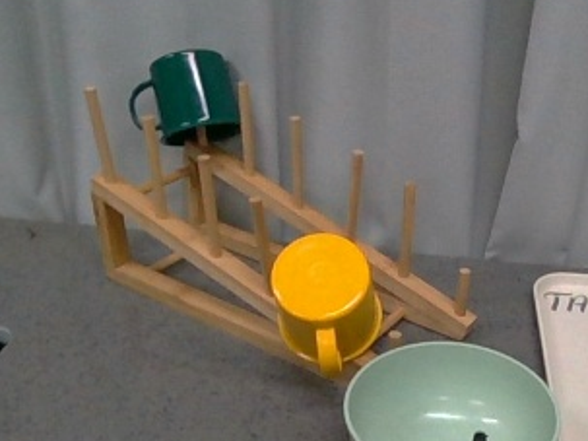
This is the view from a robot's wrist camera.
How far off is the surface at (408, 224) from whoever took this picture? Round it.
=> 62 centimeters.
Which is the closer of the two, the surface at (427, 245) or the surface at (532, 416)?
=> The surface at (532, 416).
At what distance from the camera does the surface at (49, 140) appear? Round it.
=> 83 centimeters.
Could you estimate how far the surface at (37, 111) is from the camera? Round it.
=> 82 centimeters.
how far is the surface at (49, 140) from the surface at (427, 245) in real life
Round it.
=> 39 centimeters.
What's the straight distance from the surface at (408, 224) over to the surface at (563, 201)? Round it.
=> 19 centimeters.
